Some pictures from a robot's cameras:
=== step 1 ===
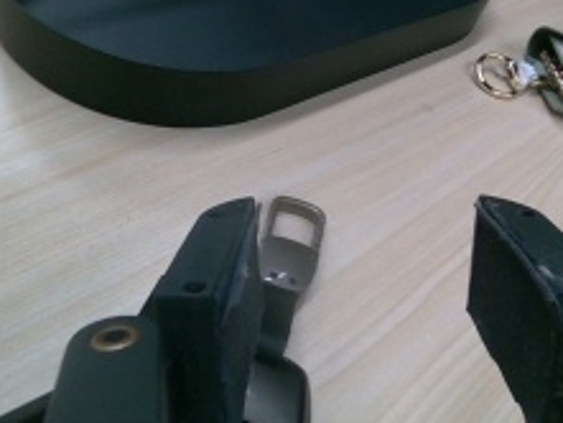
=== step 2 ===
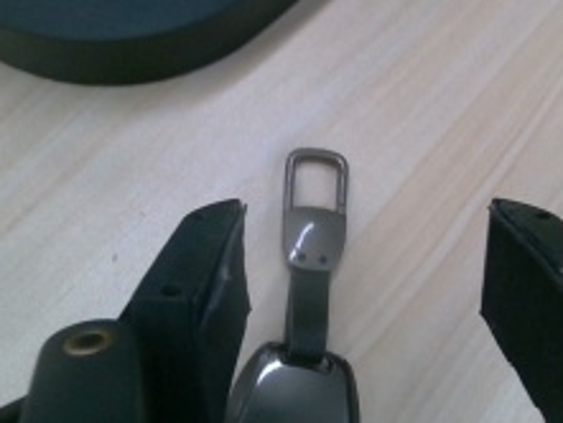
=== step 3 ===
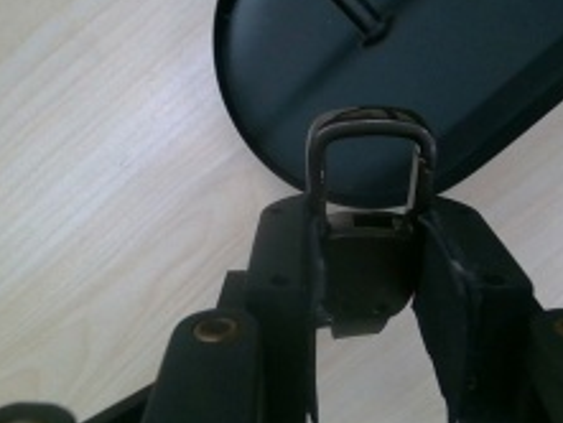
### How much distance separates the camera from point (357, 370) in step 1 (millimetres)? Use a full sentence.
Point (357, 370) in step 1 sits 176 millimeters from the camera.

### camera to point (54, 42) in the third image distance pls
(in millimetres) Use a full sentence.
The range from the camera to point (54, 42) in the third image is 284 millimeters.

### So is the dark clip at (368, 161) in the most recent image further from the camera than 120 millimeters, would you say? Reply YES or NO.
YES

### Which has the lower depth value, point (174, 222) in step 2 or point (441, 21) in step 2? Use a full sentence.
Of the two, point (174, 222) in step 2 and point (441, 21) in step 2, the one nearest the camera is point (174, 222) in step 2.

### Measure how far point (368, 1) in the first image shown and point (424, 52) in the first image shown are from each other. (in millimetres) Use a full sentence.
The actual distance between point (368, 1) in the first image shown and point (424, 52) in the first image shown is close to 49 millimeters.

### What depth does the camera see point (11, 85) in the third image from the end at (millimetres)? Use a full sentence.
The camera sees point (11, 85) in the third image from the end at a depth of 214 millimeters.

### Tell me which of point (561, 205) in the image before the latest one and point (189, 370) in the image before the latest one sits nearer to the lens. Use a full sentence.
Between point (561, 205) in the image before the latest one and point (189, 370) in the image before the latest one, the one more in the foreground is point (189, 370) in the image before the latest one.

